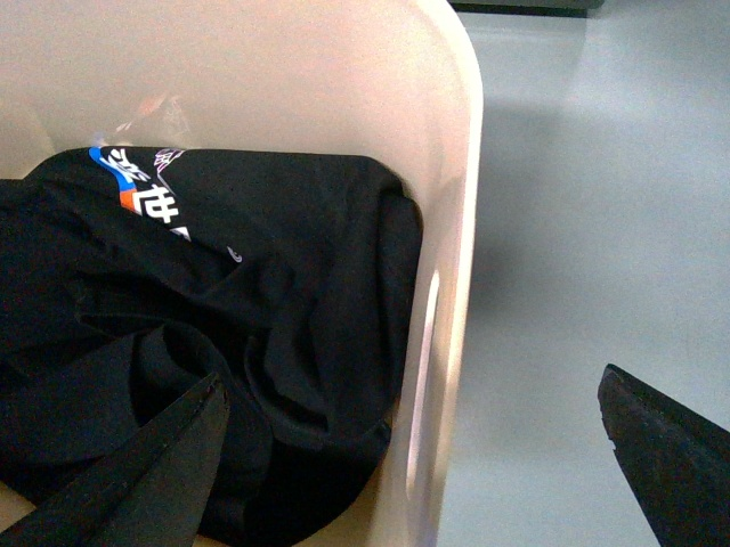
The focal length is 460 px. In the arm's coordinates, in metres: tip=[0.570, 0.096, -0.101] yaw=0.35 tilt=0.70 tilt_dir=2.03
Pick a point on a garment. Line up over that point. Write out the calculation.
Garment: pixel (172, 343)
Where the gripper would land: (403, 367)
Error right in the picture ≈ -0.138 m
Error up in the picture ≈ 0.011 m
Picture right, in the arm's axes = (cos(yaw), sin(yaw)) = (cos(0.35), sin(0.35)) = (0.939, 0.343)
Picture up, in the arm's axes = (-sin(yaw), cos(yaw)) = (-0.343, 0.939)
Move = error right · picture right + error up · picture up = -0.138 · (0.939, 0.343) + 0.011 · (-0.343, 0.939) = (-0.133, -0.037) m
New position = tip + move = (0.570, 0.096) + (-0.133, -0.037) = (0.437, 0.059) m
Length of the move = √((-0.133)² + (-0.037)²) = 0.138 m
Lined up before moving (within 0.02 m)? 0.138 ≥ 0.02, so no
